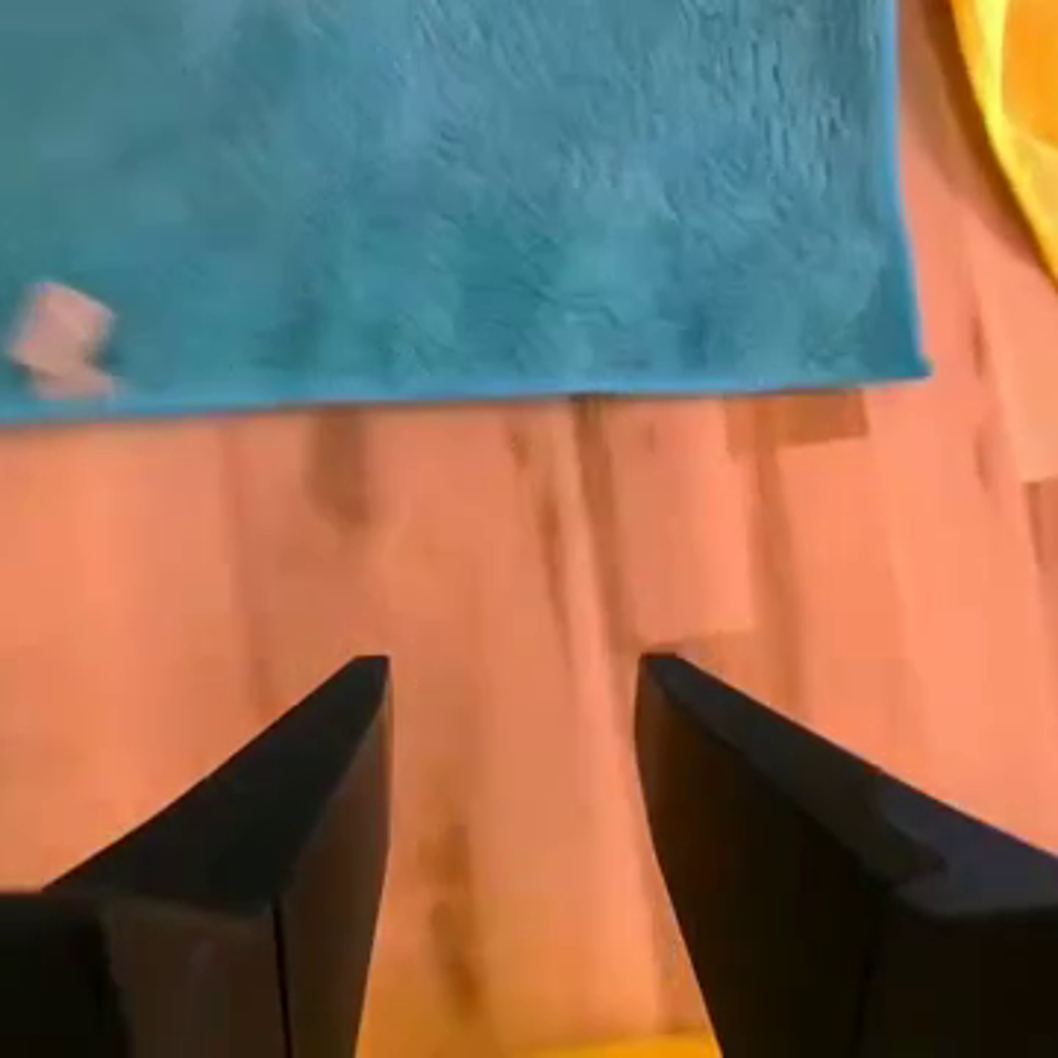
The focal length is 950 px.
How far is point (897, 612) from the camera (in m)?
0.27
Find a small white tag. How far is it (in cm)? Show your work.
Pixel: (60, 333)
Edge pixels: (61, 283), (61, 398)
Span in pixels = 398 − 283 = 115 px
Real span ≈ 3.1 cm
Depth = focal length × real span / span in pixels = 950 × 3.1 / 115 = 25.6 cm
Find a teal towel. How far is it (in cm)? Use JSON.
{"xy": [357, 192], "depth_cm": 26.2}
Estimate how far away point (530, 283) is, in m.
0.27
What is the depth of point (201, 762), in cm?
24.0
